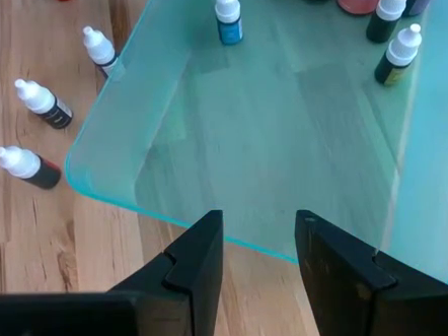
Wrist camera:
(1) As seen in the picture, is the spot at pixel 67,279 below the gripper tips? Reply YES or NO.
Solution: YES
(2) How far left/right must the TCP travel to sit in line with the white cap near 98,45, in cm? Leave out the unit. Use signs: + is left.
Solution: 10.2
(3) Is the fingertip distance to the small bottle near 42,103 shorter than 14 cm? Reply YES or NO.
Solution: NO
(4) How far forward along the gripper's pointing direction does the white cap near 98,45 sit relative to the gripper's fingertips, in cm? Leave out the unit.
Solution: 14.5
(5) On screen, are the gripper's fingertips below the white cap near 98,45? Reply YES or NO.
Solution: YES
